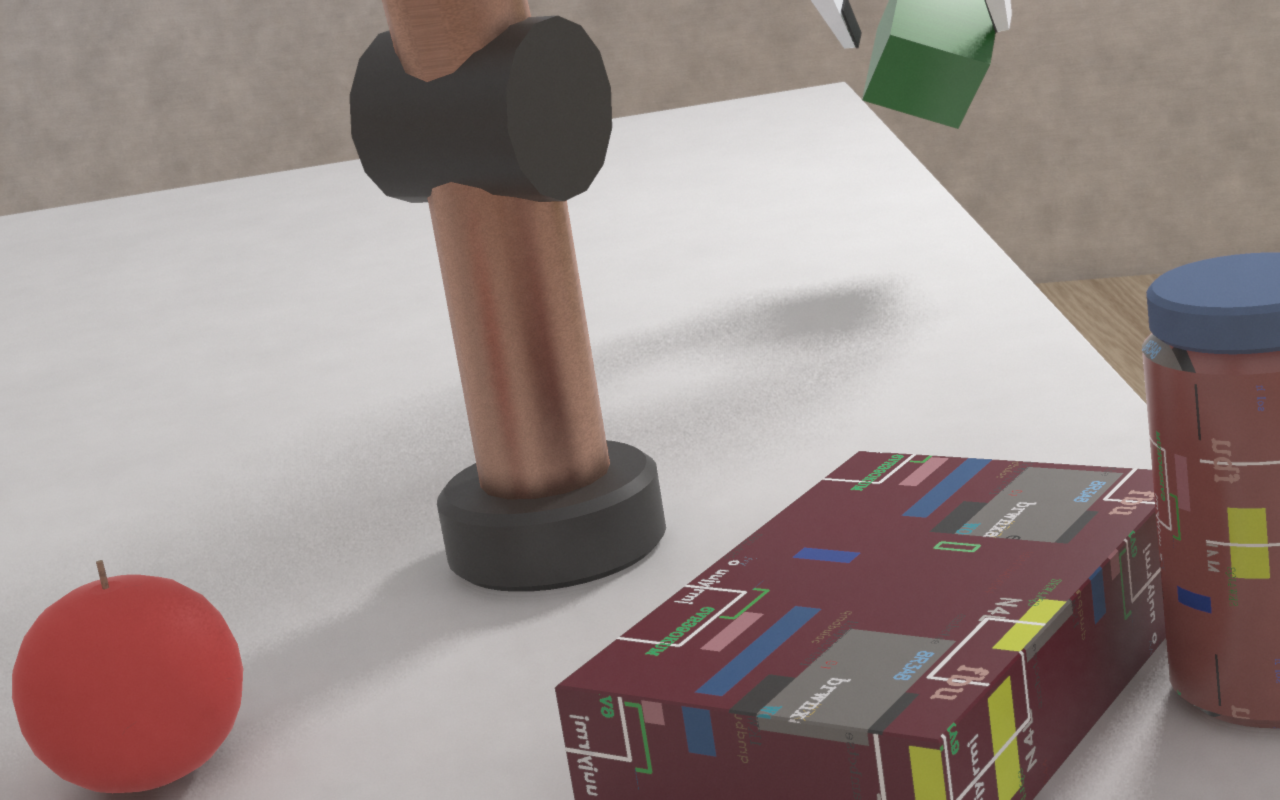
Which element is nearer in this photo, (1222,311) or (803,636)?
(1222,311)

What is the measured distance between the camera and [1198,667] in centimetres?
70.0

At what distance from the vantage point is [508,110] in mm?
833

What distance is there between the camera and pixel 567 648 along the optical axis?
0.84 metres

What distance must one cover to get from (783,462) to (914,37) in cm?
30.5

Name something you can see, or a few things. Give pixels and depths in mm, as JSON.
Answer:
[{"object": "cube", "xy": [930, 58], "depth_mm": 1195}]

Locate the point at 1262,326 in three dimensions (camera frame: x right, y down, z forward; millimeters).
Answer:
(188, -22, 652)

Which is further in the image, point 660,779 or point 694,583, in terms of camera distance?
point 694,583

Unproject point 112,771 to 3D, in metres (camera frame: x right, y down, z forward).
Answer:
(-0.182, 0.128, 0.748)

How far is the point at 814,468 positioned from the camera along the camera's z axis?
3.253 feet

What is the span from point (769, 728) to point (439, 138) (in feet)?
1.02

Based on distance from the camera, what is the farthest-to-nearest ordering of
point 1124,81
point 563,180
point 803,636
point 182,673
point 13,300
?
point 1124,81
point 13,300
point 563,180
point 182,673
point 803,636

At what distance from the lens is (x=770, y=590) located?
73.7 cm

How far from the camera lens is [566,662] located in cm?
82.9

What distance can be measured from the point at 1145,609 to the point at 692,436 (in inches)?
13.71

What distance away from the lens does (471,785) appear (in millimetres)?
743

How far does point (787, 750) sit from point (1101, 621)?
5.22 inches

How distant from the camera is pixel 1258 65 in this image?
3341 millimetres
